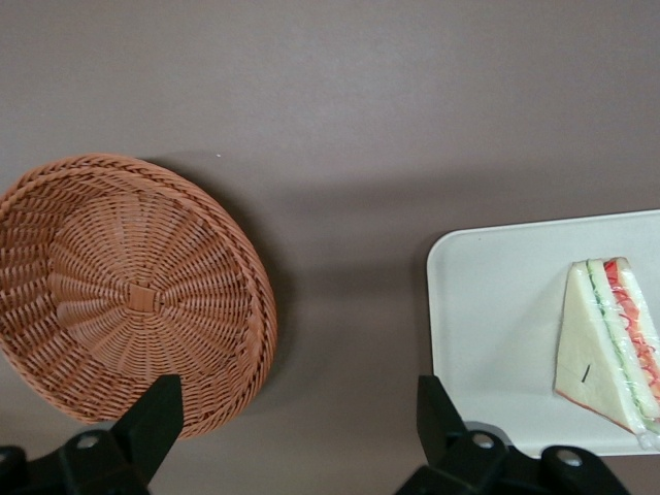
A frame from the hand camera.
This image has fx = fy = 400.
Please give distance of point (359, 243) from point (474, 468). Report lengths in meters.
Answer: 0.304 meters or so.
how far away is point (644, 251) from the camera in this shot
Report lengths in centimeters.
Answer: Somewhere near 36.8 centimeters.
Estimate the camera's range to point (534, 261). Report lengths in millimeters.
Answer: The camera is 379 millimeters from point (534, 261).
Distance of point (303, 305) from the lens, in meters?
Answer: I'd estimate 0.415 meters.
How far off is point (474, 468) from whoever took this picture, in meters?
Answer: I'd say 0.093 meters.
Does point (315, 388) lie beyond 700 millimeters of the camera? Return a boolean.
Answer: false
